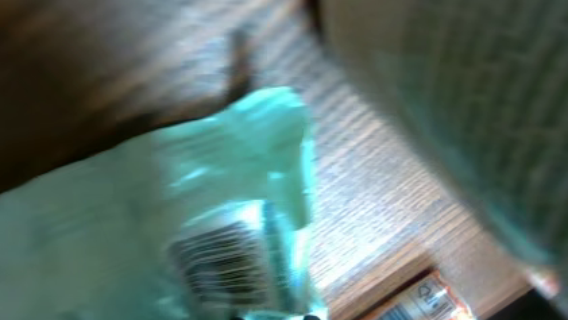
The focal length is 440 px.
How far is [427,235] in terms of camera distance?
0.144 m

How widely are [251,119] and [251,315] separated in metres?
0.042

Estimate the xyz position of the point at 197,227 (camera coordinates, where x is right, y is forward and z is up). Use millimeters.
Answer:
(-14, 72, -11)

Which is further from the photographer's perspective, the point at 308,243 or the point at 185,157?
the point at 308,243

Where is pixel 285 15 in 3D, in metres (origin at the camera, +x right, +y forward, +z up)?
(0.000, 0.065, 0.021)

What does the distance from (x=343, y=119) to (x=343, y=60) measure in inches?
0.69

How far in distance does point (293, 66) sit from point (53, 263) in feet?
0.158

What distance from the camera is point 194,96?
0.067 meters

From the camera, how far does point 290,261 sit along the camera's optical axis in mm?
88

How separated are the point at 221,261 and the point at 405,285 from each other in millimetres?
111

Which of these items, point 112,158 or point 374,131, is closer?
point 112,158

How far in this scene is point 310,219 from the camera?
0.102m

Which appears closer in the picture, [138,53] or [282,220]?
[138,53]

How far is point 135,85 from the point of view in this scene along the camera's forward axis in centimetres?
6.1

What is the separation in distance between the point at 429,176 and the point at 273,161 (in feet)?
0.187

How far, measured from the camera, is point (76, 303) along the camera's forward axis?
0.067 meters

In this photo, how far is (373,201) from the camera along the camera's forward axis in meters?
0.113

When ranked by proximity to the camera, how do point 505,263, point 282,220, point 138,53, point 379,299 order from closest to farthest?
point 138,53 < point 282,220 < point 379,299 < point 505,263

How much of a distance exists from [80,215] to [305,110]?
0.136ft

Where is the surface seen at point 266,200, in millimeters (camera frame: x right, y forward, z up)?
(-3, 78, -7)

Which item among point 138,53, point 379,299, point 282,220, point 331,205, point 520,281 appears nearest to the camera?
point 138,53

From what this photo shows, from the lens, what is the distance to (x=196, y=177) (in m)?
0.070

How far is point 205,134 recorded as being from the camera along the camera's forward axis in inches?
2.76
